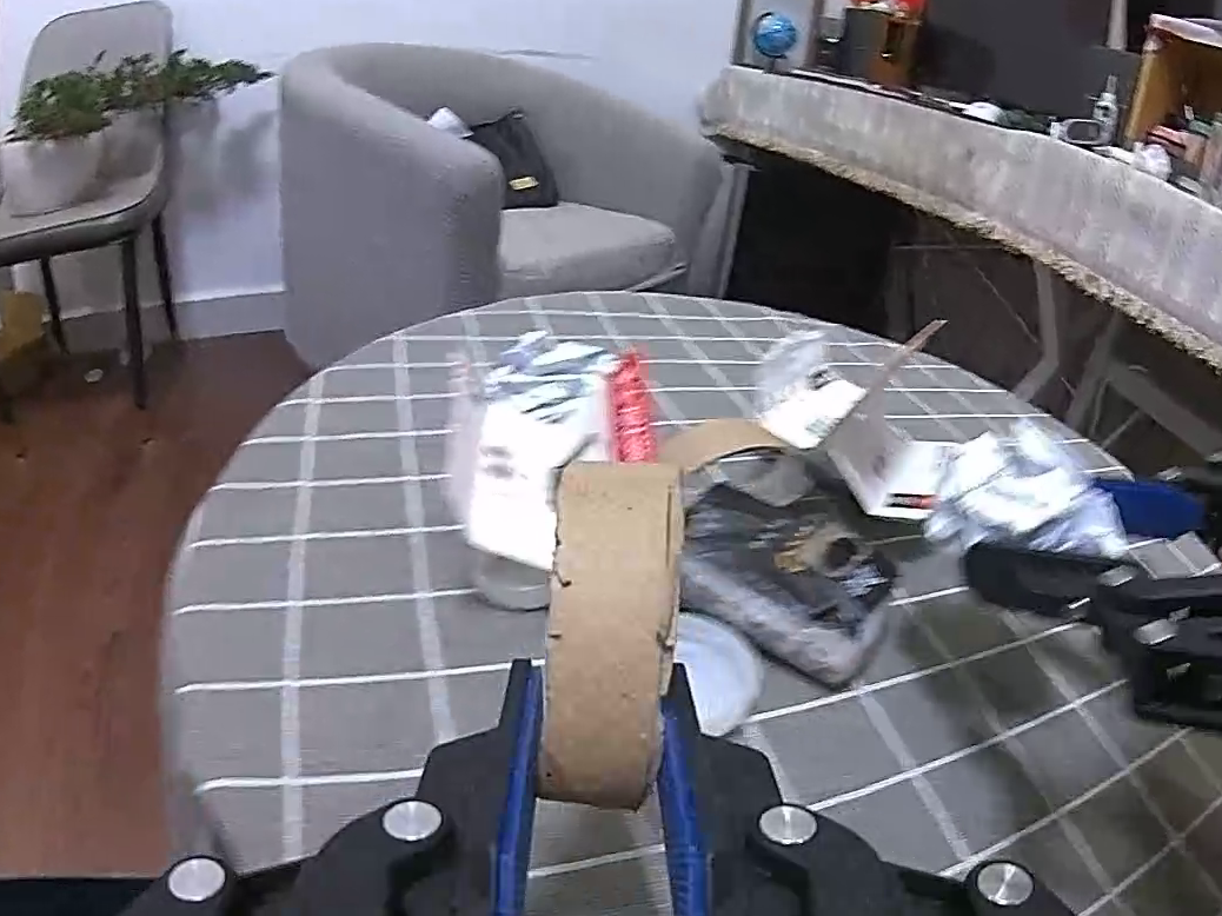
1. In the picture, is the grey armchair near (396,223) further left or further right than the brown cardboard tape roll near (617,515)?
left
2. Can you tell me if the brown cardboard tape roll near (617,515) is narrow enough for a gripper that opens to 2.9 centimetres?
yes
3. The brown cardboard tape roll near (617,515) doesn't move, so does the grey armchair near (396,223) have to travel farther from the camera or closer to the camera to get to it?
closer
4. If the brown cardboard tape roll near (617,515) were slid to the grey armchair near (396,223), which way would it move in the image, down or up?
up
